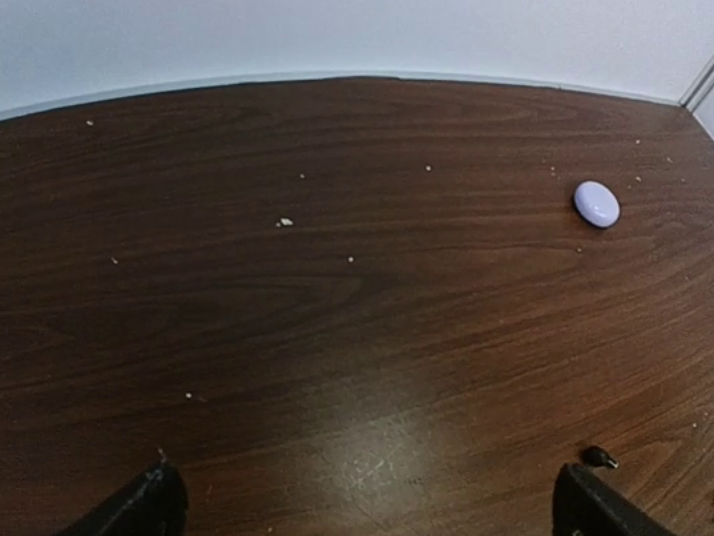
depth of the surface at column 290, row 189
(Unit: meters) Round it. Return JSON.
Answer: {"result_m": 0.34}
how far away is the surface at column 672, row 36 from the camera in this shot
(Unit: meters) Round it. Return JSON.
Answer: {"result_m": 0.51}
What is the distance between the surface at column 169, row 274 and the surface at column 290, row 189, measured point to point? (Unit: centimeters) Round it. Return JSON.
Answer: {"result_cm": 11}
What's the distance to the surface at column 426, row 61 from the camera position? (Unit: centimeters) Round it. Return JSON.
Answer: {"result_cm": 47}
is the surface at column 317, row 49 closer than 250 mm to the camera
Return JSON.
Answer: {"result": false}
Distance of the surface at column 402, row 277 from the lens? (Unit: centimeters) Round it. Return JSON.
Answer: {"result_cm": 32}
